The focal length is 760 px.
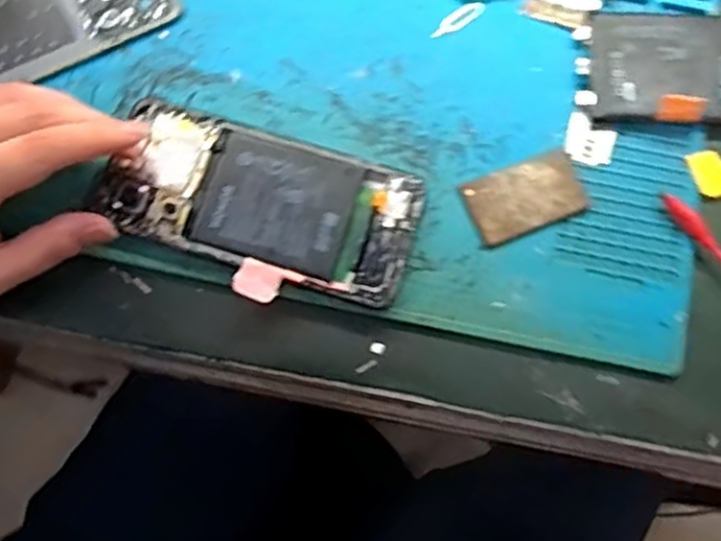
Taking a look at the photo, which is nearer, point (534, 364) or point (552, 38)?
point (534, 364)

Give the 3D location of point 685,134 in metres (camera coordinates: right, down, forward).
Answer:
(0.173, -0.072, 0.406)

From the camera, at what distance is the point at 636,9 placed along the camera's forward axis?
0.425m

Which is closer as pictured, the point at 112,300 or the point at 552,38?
the point at 112,300

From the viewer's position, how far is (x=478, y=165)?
0.402 metres

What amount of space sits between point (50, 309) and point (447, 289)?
0.650 feet

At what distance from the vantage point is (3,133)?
0.335 m

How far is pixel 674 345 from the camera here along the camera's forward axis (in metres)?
0.379

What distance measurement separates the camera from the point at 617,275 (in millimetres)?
389

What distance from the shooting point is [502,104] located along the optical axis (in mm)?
413

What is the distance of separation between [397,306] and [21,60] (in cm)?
24.0

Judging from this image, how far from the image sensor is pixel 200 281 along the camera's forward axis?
15.04 inches

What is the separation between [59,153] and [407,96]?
7.11 inches

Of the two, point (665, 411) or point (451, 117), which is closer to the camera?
point (665, 411)

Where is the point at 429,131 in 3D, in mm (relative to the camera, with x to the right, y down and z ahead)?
(37, -74, 407)

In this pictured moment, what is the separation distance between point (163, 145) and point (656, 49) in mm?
268

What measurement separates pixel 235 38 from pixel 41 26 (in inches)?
4.10

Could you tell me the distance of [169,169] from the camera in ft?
1.276

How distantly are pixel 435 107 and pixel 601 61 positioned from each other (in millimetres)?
92

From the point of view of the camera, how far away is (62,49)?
412 mm

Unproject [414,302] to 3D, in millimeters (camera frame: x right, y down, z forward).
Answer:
(27, 16, 379)
